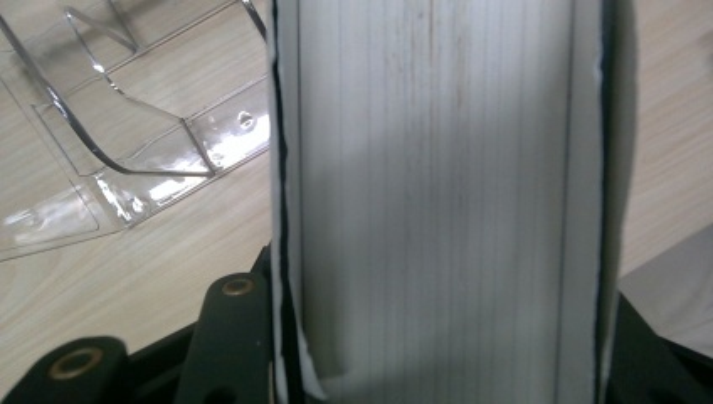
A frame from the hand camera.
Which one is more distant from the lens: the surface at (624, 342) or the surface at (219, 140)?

The surface at (219, 140)

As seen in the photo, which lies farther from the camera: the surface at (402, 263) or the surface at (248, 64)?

The surface at (248, 64)

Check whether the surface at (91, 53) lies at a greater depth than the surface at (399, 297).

Yes

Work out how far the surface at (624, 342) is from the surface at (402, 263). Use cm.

3.9 centimetres

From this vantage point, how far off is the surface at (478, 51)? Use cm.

6.1 centimetres

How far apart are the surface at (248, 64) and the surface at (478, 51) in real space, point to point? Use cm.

23.3 centimetres

